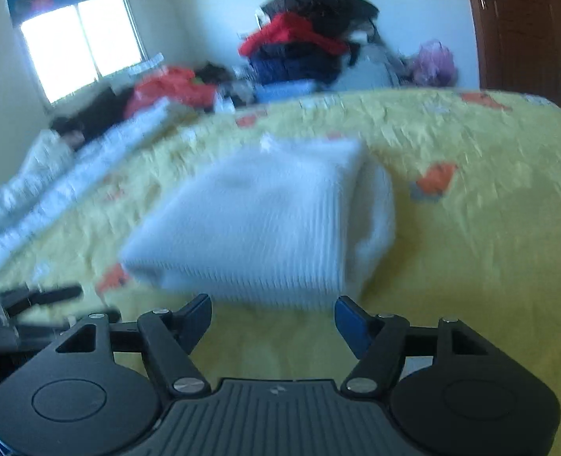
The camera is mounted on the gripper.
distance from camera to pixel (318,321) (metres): 0.21
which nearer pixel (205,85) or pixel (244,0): pixel (205,85)
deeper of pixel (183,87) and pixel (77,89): pixel (77,89)
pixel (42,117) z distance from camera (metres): 1.47
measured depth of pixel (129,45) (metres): 1.97
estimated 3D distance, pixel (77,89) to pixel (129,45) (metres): 0.67
